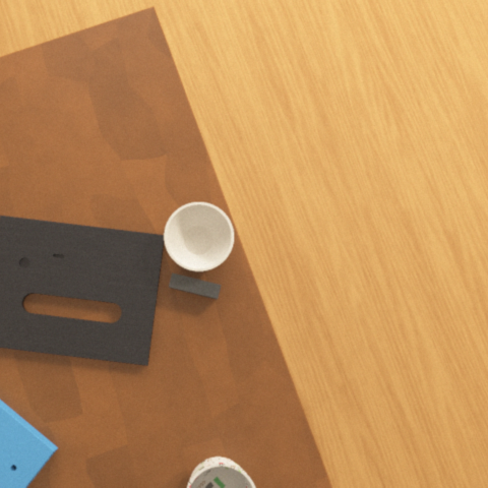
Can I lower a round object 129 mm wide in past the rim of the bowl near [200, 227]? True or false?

false

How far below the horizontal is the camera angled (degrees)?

~80°

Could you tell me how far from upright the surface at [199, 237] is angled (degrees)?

~90°

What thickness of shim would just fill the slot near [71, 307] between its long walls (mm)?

~25 mm

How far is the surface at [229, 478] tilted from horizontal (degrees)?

~0°

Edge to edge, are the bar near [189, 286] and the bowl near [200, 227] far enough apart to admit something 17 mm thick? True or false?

false

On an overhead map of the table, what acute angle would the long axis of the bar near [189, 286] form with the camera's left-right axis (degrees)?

~13°

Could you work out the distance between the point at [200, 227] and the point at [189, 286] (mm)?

~81 mm

